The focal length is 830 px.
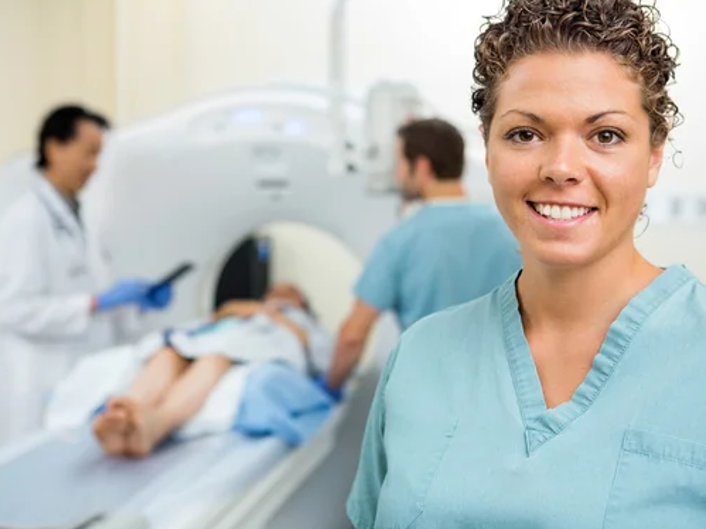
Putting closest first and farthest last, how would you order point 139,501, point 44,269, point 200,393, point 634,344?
point 634,344
point 139,501
point 200,393
point 44,269

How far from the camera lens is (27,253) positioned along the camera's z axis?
2.13 metres

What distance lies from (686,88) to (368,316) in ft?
2.44

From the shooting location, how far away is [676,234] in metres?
1.45

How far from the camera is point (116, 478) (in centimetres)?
151

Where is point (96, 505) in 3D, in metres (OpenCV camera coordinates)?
(-0.42, 0.40, 1.37)

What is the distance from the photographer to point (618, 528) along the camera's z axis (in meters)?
0.68

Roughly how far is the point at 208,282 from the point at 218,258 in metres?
0.10

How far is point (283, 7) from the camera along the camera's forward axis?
2150 millimetres

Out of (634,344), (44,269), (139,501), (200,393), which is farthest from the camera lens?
(44,269)

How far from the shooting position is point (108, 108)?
252 cm

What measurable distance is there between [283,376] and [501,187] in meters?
1.27

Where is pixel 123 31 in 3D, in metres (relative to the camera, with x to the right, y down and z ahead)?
(-0.64, -0.65, 2.33)

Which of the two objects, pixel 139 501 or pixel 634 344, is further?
pixel 139 501

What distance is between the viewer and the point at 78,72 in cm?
251

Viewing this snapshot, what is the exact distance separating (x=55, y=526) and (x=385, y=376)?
665 mm

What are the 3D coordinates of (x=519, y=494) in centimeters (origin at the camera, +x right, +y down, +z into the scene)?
(14, 20, 71)

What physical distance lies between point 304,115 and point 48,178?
720mm

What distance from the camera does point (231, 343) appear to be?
2.06 m

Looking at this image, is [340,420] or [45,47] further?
[45,47]

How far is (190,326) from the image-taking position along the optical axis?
2.33m

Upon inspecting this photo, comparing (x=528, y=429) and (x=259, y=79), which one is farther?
(x=259, y=79)

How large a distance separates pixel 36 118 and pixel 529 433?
2317 millimetres
